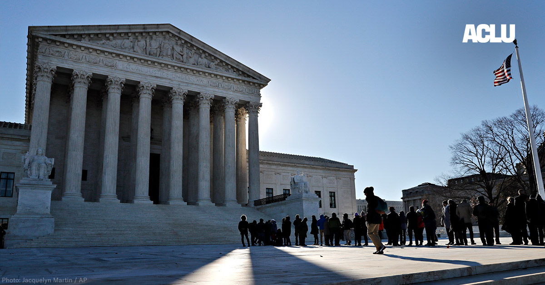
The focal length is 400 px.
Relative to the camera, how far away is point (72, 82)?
106 feet

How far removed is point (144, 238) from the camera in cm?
2275

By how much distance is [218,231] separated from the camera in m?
26.3

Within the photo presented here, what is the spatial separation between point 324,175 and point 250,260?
46.4m

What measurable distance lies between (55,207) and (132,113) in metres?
12.1

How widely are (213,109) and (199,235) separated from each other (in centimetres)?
1767

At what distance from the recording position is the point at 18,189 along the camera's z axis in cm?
2202

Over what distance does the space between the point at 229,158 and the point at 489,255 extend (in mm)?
29431

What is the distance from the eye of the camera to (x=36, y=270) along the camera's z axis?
8148 millimetres

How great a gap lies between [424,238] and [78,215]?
25.2 meters

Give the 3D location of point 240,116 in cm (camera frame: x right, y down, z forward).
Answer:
(-336, -265, 4141)

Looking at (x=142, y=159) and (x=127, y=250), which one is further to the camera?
(x=142, y=159)

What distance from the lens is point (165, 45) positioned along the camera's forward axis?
118ft

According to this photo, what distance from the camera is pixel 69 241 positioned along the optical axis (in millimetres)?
20484

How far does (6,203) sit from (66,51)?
1287 cm

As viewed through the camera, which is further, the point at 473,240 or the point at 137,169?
the point at 137,169

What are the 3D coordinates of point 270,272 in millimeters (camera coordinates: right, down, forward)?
(-43, 2213, 6840)

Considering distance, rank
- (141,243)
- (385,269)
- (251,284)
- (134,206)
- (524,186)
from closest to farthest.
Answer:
1. (251,284)
2. (385,269)
3. (141,243)
4. (134,206)
5. (524,186)

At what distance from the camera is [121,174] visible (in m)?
36.8

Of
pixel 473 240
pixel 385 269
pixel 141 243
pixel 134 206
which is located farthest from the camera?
pixel 134 206

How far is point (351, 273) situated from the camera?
243 inches

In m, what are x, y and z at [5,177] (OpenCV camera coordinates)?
(-21.70, 2.82, 32.53)

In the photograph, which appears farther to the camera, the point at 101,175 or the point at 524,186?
the point at 524,186
